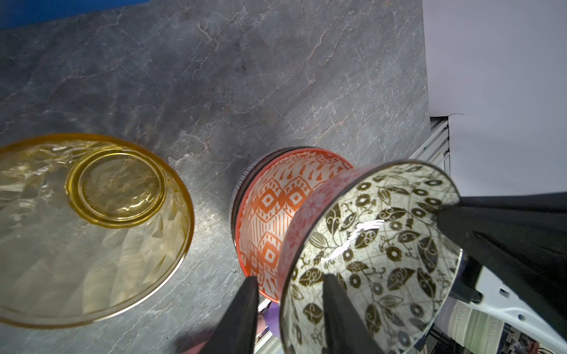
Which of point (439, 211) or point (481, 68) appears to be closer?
point (439, 211)

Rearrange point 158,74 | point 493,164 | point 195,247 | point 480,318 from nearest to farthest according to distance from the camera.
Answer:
point 158,74 → point 195,247 → point 493,164 → point 480,318

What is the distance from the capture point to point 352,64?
27.8 cm

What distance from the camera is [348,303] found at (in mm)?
75

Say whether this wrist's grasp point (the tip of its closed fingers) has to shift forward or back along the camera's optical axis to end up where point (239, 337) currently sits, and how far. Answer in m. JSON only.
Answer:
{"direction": "back", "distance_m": 0.031}

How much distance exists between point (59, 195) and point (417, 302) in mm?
261

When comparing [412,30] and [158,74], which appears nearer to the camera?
[158,74]

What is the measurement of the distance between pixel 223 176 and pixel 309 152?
100 millimetres

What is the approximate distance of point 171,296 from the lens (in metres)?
0.201

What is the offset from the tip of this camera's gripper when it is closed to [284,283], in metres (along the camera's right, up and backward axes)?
(-0.001, 0.009, 0.013)

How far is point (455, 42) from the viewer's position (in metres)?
0.344

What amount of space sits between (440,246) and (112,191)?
0.243 m

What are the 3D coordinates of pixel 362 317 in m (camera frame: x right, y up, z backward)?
(0.052, -0.092, -0.137)

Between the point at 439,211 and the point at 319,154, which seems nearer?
the point at 439,211

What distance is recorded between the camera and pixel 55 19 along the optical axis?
0.433 ft

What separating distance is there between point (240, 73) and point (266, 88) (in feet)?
0.098

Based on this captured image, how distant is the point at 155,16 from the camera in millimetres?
158

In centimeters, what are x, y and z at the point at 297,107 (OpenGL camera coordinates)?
(1.2, 7.5, -24.2)

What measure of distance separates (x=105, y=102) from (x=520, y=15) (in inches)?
20.06

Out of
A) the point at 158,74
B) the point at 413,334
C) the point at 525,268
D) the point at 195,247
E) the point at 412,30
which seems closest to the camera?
the point at 525,268

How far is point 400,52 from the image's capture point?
0.330m

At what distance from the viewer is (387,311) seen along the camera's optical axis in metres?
0.137

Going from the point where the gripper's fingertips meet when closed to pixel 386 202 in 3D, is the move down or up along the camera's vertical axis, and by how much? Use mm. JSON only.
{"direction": "up", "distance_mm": 33}

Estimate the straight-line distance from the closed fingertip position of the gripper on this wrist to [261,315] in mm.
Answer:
214

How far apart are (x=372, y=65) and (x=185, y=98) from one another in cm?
26.4

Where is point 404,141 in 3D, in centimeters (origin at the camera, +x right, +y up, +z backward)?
(22.2, 5.8, -38.1)

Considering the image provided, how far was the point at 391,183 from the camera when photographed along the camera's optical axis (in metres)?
0.125
